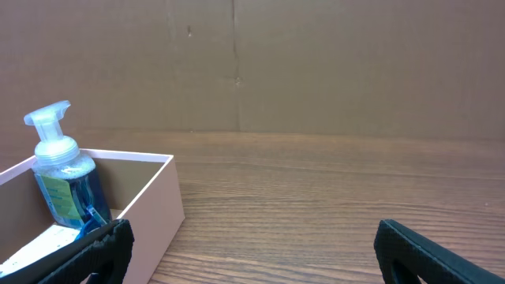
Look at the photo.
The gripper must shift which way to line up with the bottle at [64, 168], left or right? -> Left.
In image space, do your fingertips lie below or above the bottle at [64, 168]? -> Below.
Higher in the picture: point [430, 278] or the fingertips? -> The fingertips.
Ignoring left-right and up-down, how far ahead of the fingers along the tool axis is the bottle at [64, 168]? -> 18.7 centimetres.
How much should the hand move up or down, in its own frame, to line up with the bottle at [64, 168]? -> Down: 8.4 centimetres.
